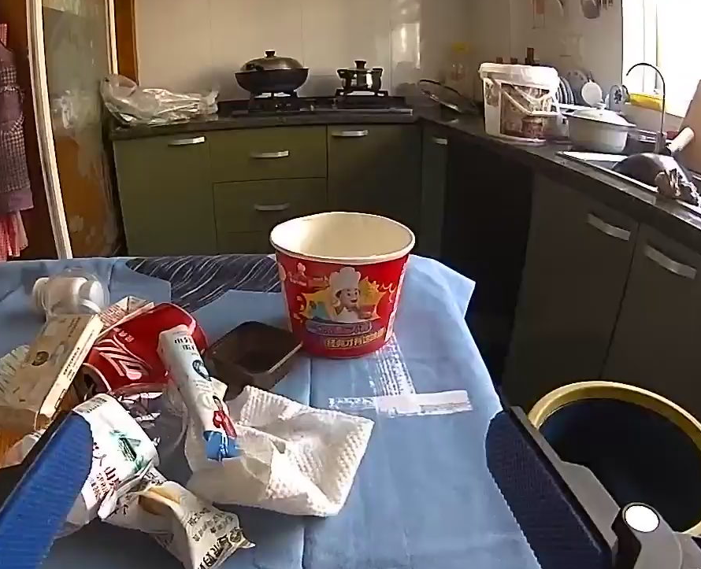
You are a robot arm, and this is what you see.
- larger camera distance the dark lid at (253, 352) or point (11, 236): Point (11, 236)
- farther from camera (the round bin at (630, 454) vs the crushed red can at (138, 352)): The round bin
- estimated depth of the beige carton at (54, 367): 0.32 metres
- distance the crushed red can at (138, 352) to the round bin at (630, 454): 0.54 metres
- the red paper bowl at (340, 283) depth beyond the white tube at (198, 386): 0.10 metres
- viewer distance to point (235, 444): 0.30 metres
- which nearer point (92, 374) or the blue cloth at (406, 552): The blue cloth at (406, 552)
- point (225, 58) camera distance: 2.16 metres
